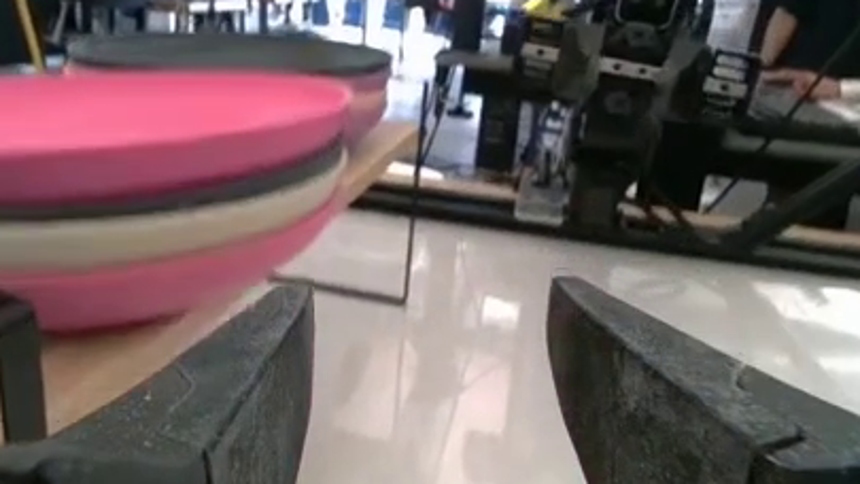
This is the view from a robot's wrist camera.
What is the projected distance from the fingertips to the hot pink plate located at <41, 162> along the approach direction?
56 mm from the fingertips.
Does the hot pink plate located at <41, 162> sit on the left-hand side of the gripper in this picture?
yes
